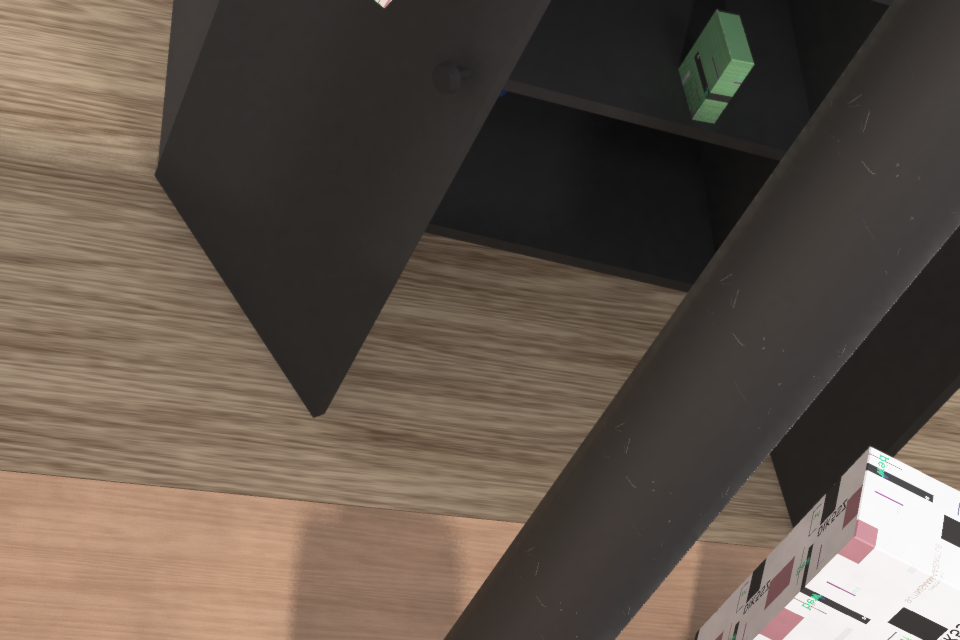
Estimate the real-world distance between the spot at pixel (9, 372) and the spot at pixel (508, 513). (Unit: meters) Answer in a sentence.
A string stretched from the spot at pixel (9, 372) to the spot at pixel (508, 513) would measure 0.51 metres.
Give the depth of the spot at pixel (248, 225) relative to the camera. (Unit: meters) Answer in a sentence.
The camera sees the spot at pixel (248, 225) at a depth of 1.92 metres.
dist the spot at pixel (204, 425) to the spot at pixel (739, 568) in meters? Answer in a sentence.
Going straight from the spot at pixel (204, 425) to the spot at pixel (739, 568) covers 0.79 metres.
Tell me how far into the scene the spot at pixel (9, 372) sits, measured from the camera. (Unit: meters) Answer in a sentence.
The spot at pixel (9, 372) appears at a camera distance of 1.82 metres.
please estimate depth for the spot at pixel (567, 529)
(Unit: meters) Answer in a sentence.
The distance between the lens and the spot at pixel (567, 529) is 0.72 metres.
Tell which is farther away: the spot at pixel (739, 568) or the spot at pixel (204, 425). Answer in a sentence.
Between the spot at pixel (739, 568) and the spot at pixel (204, 425), the one lying at greater depth is the spot at pixel (204, 425).
